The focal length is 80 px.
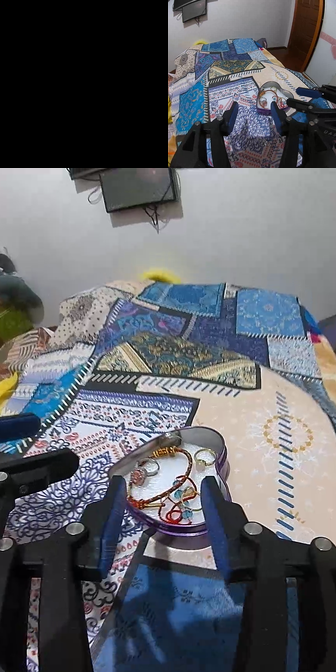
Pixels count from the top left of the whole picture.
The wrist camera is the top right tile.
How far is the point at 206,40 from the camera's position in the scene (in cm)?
102.1

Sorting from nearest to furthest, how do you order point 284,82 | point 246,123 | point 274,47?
1. point 246,123
2. point 284,82
3. point 274,47

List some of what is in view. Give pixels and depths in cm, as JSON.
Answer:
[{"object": "bedspread", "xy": [231, 80], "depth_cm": 28.2}, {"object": "tin", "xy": [290, 93], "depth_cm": 19.7}, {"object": "wooden door", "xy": [305, 25], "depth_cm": 109.9}]

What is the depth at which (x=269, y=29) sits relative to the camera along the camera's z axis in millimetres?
1417

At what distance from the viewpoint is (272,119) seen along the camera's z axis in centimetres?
18.4

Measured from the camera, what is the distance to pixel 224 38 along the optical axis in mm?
1169

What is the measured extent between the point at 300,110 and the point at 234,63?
0.314 meters

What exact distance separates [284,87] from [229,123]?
223mm

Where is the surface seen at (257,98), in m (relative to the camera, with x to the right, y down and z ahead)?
(0.014, 0.038, 0.202)

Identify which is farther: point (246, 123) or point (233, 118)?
point (246, 123)

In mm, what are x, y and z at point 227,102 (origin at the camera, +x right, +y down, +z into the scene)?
(-76, 55, 229)

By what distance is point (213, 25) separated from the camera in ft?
2.962

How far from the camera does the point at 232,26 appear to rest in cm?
106.3

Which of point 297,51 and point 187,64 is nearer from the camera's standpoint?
point 187,64

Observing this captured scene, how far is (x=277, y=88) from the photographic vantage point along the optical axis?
231mm

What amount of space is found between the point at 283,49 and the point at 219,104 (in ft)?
7.507

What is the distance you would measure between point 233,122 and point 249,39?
0.756 meters

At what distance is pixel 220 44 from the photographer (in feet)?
2.171
